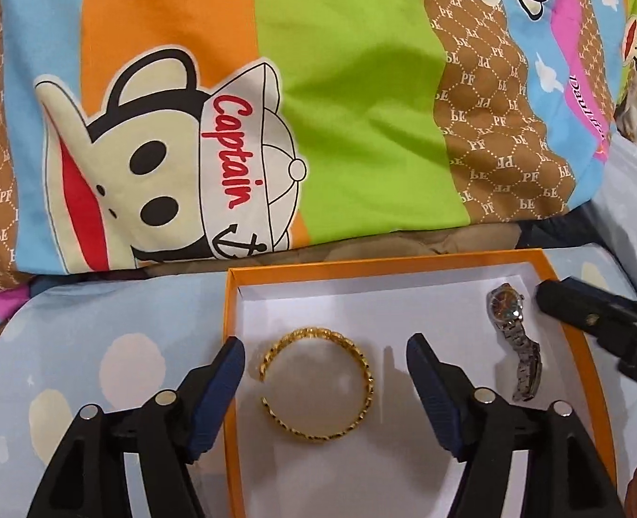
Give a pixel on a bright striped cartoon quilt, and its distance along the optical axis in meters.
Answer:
[323, 97], 0.192 meters

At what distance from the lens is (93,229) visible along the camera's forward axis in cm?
17.1

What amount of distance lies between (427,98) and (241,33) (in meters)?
0.159

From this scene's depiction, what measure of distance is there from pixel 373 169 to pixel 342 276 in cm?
11.2

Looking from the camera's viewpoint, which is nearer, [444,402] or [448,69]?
[444,402]

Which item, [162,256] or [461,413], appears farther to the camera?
[162,256]

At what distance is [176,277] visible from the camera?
17.7cm

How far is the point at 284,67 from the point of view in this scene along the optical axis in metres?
0.171

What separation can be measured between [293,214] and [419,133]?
0.424 ft

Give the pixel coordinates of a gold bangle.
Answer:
(318, 391)

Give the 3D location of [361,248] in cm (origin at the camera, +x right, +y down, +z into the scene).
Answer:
(3.4, -0.8, 22.3)

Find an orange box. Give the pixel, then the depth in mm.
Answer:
(232, 443), 110 mm

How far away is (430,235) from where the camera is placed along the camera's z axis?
9.47 inches

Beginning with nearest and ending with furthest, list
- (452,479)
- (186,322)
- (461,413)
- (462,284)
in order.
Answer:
1. (461,413)
2. (452,479)
3. (186,322)
4. (462,284)

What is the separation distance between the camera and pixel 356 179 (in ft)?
0.739

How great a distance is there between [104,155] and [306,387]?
0.606 ft

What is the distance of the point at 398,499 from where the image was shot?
0.100 metres

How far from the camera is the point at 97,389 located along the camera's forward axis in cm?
12.0

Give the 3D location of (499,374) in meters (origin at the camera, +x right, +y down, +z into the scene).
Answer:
(0.108, 0.069, 0.139)

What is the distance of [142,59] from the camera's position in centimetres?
13.4
